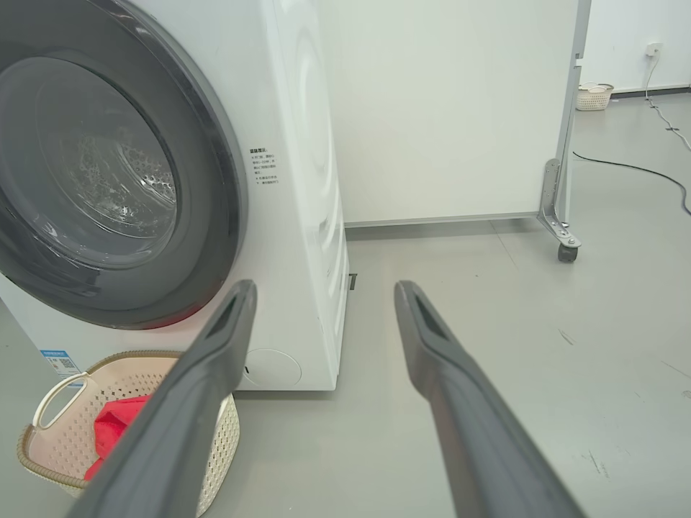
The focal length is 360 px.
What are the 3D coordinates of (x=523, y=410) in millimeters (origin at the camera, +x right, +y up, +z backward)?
(284, -243, -597)

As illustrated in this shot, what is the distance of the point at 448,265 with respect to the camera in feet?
3.27

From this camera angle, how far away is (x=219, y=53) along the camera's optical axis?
35.6 centimetres

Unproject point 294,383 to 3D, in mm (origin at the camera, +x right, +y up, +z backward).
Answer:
(-93, -218, -620)

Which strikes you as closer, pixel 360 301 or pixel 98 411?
pixel 98 411

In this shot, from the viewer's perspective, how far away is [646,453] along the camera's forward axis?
52.0 cm

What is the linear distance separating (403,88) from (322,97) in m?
0.37

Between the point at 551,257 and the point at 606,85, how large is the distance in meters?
2.16

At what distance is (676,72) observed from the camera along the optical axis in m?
2.42

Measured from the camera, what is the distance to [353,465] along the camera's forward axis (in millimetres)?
537

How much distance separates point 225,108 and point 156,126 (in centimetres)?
7.8

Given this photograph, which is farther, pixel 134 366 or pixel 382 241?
pixel 382 241

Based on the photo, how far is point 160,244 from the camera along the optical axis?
465 millimetres

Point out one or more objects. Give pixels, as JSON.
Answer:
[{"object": "cable", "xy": [684, 198]}]

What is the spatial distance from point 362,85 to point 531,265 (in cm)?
63.8

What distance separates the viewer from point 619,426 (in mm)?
560

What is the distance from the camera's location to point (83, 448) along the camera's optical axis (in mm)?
532

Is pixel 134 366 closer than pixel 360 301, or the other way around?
pixel 134 366
